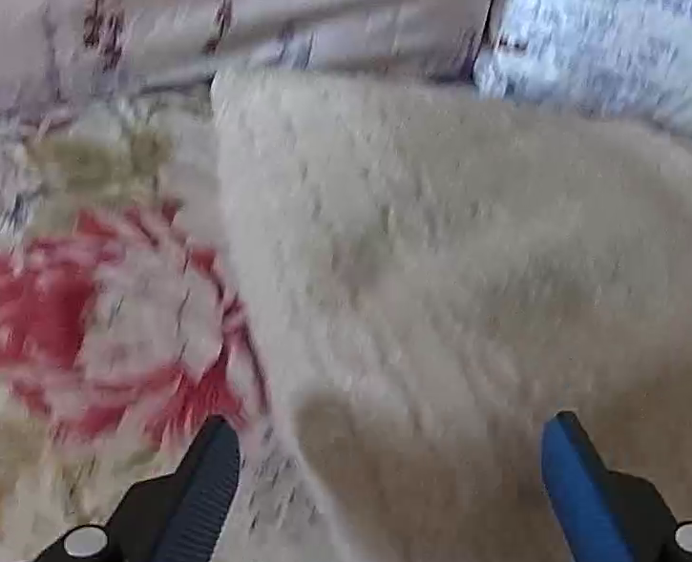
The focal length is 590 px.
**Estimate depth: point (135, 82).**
Somewhere near 268mm.

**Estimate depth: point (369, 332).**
Somewhere near 143mm.

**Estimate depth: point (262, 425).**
Somewhere near 173mm.

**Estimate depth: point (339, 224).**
Somewhere near 166mm.

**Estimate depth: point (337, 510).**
Somewhere near 122mm.

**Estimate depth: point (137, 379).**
Somewhere near 179mm.

